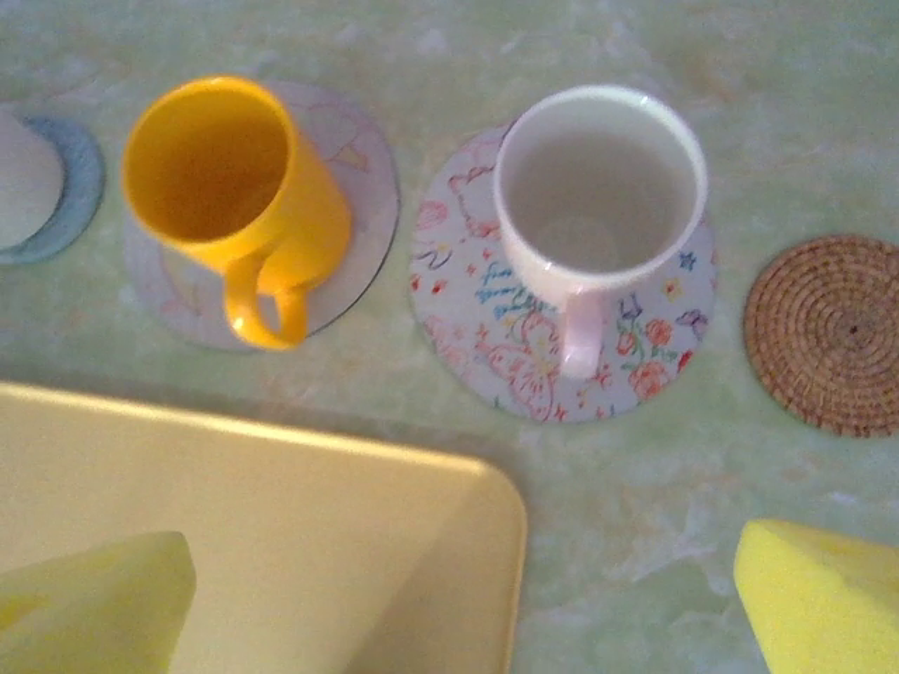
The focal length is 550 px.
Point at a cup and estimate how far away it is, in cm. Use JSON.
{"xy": [600, 179], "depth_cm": 27.1}
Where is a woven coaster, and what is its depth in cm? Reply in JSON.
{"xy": [822, 308], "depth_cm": 29.0}
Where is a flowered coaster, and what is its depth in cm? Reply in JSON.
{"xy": [492, 330], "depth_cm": 31.0}
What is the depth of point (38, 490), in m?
0.321
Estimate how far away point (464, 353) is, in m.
0.309
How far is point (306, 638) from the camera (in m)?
0.289
